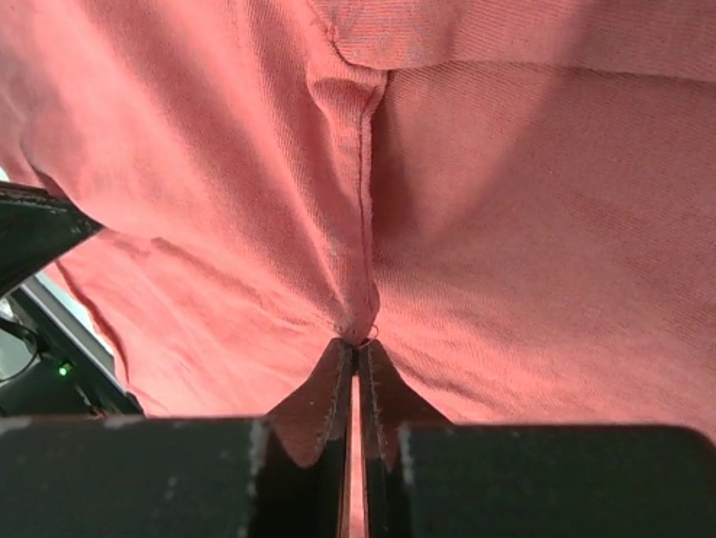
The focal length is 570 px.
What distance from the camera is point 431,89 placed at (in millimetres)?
138

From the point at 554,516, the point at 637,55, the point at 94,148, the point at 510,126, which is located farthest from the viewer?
the point at 94,148

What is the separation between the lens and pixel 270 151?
0.17m

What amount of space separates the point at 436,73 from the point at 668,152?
0.06m

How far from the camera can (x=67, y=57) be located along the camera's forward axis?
0.23m

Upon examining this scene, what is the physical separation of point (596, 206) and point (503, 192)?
0.02m

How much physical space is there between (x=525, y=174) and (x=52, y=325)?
1.588 ft

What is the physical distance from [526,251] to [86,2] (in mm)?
166

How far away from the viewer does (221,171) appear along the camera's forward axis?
18.5 cm

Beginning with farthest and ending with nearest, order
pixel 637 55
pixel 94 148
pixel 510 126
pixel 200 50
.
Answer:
pixel 94 148 > pixel 200 50 > pixel 510 126 > pixel 637 55

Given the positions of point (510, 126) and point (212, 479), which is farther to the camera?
point (510, 126)

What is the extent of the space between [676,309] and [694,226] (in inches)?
0.87

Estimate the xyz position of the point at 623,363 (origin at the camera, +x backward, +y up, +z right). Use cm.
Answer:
(-14.4, -2.5, 6.9)

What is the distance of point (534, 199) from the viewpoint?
137mm

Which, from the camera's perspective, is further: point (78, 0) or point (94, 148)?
point (94, 148)

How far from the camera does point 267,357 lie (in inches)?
10.21

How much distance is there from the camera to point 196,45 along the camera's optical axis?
6.72 inches

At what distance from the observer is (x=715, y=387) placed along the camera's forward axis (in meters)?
0.13

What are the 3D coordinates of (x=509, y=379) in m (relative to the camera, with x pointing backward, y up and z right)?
(-0.172, -0.034, 0.047)

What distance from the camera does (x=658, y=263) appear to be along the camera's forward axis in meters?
0.12

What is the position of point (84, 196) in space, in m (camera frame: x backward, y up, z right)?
(-0.253, 0.033, -0.127)

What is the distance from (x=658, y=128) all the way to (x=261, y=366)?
0.20m

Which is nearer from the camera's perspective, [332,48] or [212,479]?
[212,479]
